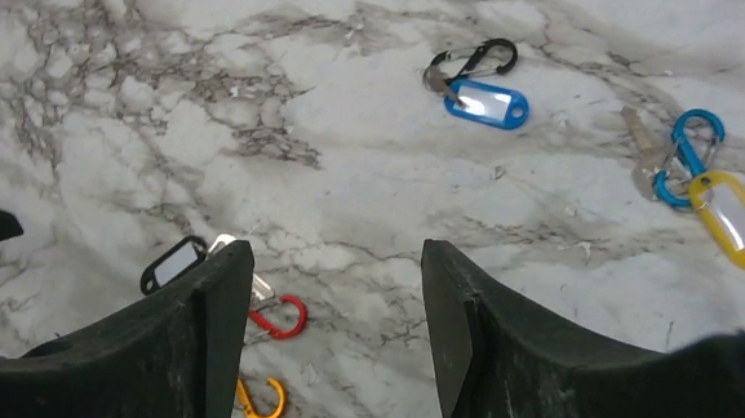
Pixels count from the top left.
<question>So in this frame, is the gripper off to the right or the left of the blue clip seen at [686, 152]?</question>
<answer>left</answer>
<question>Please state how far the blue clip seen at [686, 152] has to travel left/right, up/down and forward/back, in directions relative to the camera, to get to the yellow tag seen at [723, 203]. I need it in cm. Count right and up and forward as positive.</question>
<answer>[1.2, -2.4, -0.9]</answer>
